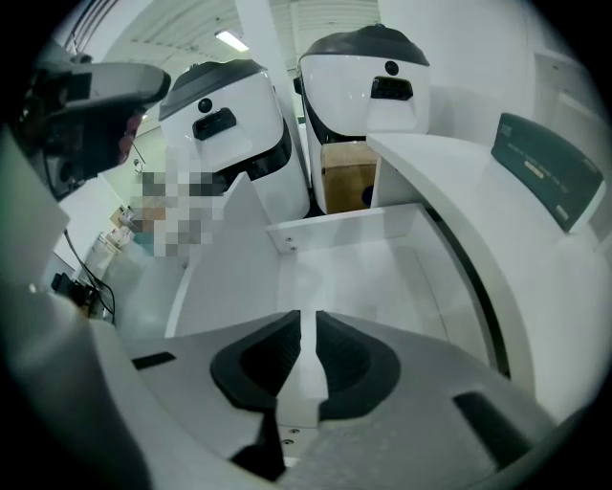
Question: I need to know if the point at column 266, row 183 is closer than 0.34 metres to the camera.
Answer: No.

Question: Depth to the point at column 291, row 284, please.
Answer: Close to 27.7 centimetres.

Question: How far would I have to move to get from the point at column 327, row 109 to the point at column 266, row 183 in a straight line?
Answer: About 39.9 centimetres, straight-line.

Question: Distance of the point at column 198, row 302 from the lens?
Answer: Estimated at 9.7 centimetres.

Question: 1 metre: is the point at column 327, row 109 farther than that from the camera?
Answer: No.

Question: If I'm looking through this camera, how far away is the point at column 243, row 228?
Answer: Approximately 18.7 centimetres.

